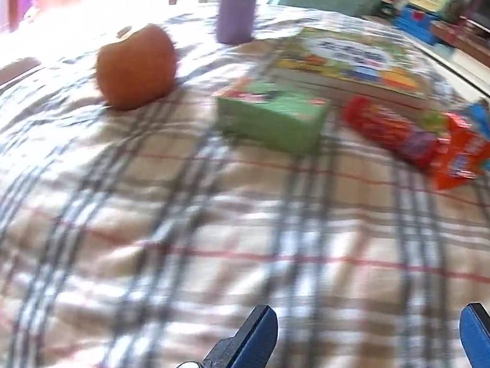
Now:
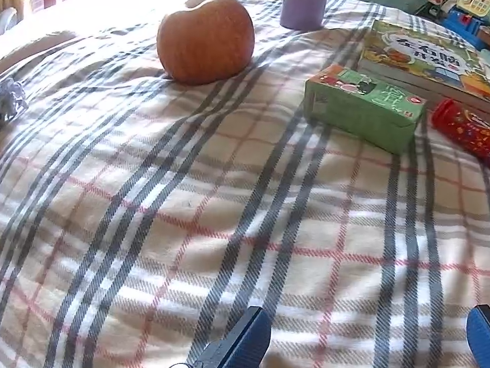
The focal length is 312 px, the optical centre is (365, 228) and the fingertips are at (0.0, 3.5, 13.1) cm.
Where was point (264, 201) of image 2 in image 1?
[172, 211]
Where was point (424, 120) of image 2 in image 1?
[335, 120]
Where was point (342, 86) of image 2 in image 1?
[246, 97]
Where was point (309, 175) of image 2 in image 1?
[212, 184]
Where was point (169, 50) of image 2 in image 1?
[104, 79]
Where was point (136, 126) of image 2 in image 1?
[75, 154]
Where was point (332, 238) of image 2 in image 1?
[225, 239]
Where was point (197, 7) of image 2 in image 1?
[124, 39]
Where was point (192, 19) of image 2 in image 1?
[120, 50]
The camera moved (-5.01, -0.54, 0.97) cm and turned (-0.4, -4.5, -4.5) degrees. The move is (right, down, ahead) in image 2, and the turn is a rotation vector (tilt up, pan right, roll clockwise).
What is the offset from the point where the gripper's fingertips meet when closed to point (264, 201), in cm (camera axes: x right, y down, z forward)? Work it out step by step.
Match in image 1: (172, 211)
Lens distortion: too large to triangulate
Estimated depth: about 16.6 cm
Right of the camera: about -5.6 cm
Down from the camera: about -1.5 cm
From the fingertips = (right, down, depth) - fingertips = (-5.6, -1.5, 16.6) - (0.0, 3.5, 13.1) = (-5.6, -5.0, 3.5) cm
Would closing now pinch that exact spot? no
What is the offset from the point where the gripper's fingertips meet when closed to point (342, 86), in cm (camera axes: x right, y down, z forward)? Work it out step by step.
Match in image 1: (246, 97)
Lens distortion: too large to triangulate
Estimated depth: about 21.0 cm
Right of the camera: about -1.7 cm
Down from the camera: about -10.3 cm
From the fingertips = (right, down, depth) - fingertips = (-1.7, -10.3, 21.0) - (0.0, 3.5, 13.1) = (-1.7, -13.8, 7.9) cm
Would closing now pinch that exact spot? no
